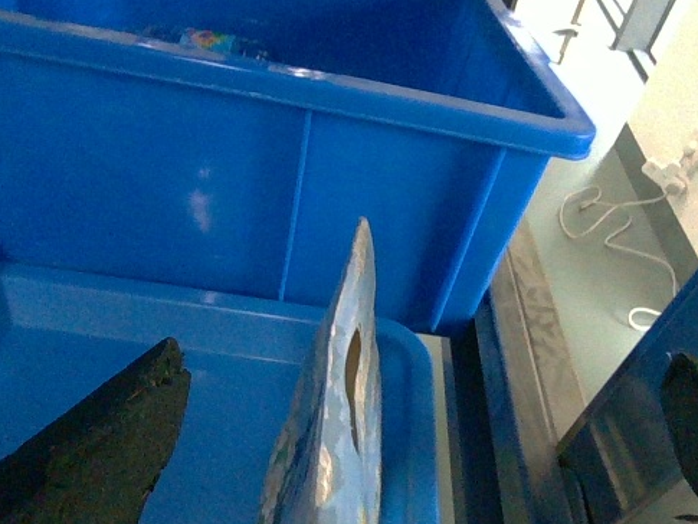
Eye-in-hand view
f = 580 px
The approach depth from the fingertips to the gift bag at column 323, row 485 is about 0.8 in.
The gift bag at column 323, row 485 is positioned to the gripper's left.
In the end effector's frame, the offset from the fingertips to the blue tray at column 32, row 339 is 8.2 in left, 6.0 in down and 6.9 in forward.
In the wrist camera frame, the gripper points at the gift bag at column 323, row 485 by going down.
